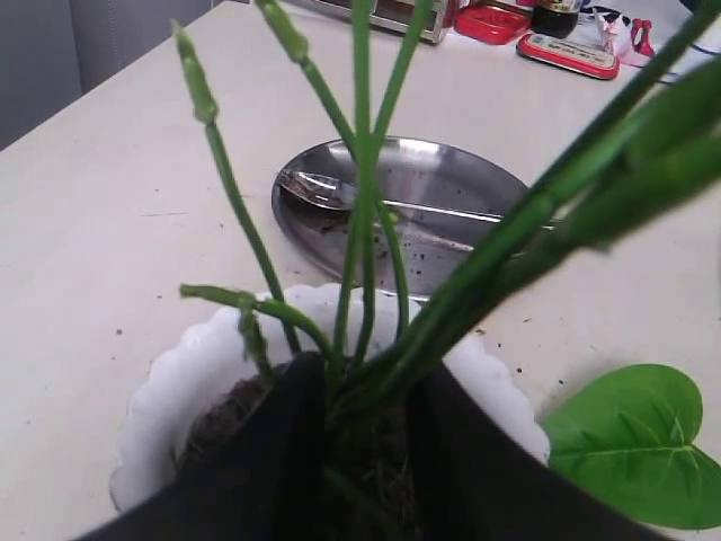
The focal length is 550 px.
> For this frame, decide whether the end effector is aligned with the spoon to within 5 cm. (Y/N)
Y
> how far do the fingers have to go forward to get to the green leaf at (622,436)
11.5 cm
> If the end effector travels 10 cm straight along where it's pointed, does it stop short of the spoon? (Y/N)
Y
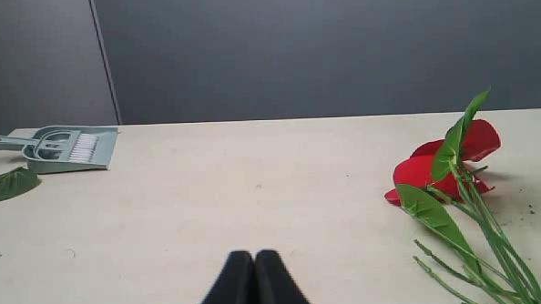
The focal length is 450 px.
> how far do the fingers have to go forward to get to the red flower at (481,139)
35.0 cm
